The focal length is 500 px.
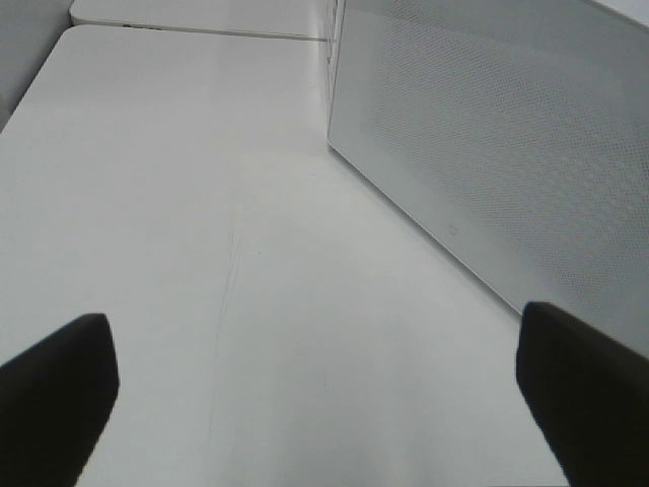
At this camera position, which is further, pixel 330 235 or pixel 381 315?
pixel 330 235

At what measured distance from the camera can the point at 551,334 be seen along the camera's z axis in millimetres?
107

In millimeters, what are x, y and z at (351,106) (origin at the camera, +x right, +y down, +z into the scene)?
(27, -110, 479)

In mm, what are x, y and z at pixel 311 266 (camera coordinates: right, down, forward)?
(-10, 40, 441)

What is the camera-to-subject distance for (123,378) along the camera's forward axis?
1.189 feet

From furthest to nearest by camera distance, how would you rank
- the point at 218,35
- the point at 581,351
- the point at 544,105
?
the point at 218,35 → the point at 544,105 → the point at 581,351

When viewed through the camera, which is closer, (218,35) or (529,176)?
(529,176)

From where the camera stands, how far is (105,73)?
1.998 feet

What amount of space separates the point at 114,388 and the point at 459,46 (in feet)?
1.038

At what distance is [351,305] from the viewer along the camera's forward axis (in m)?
0.417

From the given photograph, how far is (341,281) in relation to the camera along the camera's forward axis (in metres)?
0.433

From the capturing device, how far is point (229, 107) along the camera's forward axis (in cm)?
58.4

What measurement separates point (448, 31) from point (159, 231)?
0.963 ft

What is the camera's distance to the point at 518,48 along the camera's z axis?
316mm

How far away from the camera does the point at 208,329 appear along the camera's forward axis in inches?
15.47

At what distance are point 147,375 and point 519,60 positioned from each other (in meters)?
0.333

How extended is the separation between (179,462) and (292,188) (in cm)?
26.6
